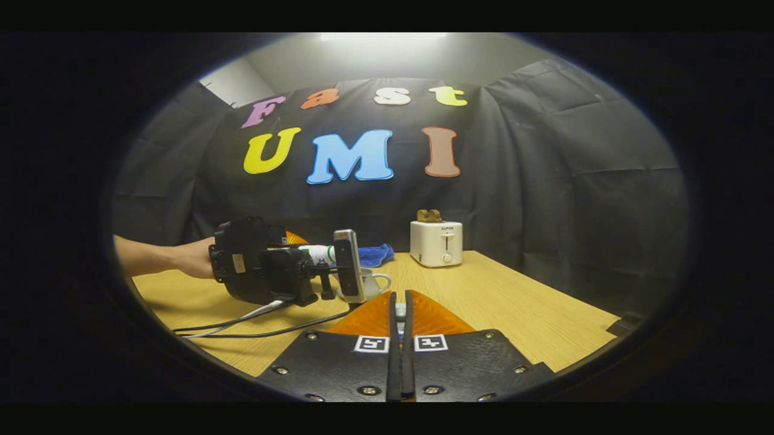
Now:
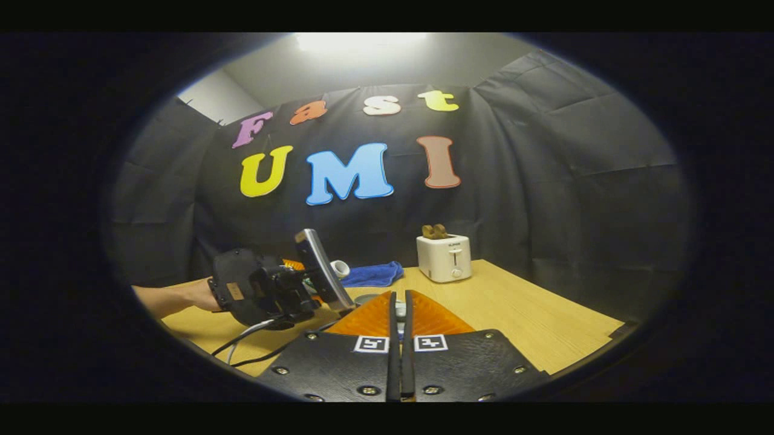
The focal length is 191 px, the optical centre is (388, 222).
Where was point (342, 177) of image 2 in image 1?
[345, 159]
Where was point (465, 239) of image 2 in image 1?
[459, 225]
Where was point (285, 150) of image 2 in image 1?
[293, 131]
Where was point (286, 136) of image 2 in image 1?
[296, 119]
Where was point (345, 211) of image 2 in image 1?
[343, 191]
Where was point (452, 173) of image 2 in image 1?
[453, 163]
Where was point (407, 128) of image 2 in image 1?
[415, 119]
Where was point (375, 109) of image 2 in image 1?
[386, 99]
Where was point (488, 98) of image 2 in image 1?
[498, 97]
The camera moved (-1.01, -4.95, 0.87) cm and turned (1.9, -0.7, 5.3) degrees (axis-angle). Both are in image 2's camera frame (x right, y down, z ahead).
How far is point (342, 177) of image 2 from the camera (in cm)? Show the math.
Same point in image 1: (345, 159)
Lens distortion: too large to triangulate
Depth by eye ≈ 76.6 cm
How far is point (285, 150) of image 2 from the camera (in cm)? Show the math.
Same point in image 1: (293, 131)
Lens distortion: too large to triangulate
Depth by eye ≈ 80.7 cm
